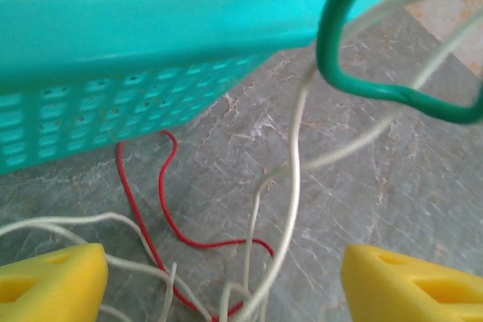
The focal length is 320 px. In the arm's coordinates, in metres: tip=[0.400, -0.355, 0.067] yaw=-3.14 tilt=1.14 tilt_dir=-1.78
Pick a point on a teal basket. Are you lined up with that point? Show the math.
Teal basket: pixel (87, 57)
Going straight down, the gripper lands at: (176, 293)
Error right in the picture: about -0.044 m
Error up in the picture: about 0.009 m
Picture right, in the arm's axes = (cos(yaw), sin(yaw)) = (cos(-3.14), sin(-3.14)) = (-1.000, -0.002)
Picture up, in the arm's axes = (-sin(yaw), cos(yaw)) = (0.002, -1.000)
Move = error right * picture right + error up * picture up = -0.044 * (-1.000, -0.002) + 0.009 * (0.002, -1.000) = (0.044, -0.009) m
New position = tip + move = (0.400, -0.355) + (0.044, -0.009) = (0.444, -0.364) m
Length of the move = sqrt(0.044^2 + (-0.009)^2) = 0.045 m
Lined up (within 0.02 m)? 0.045 >= 0.02, so no
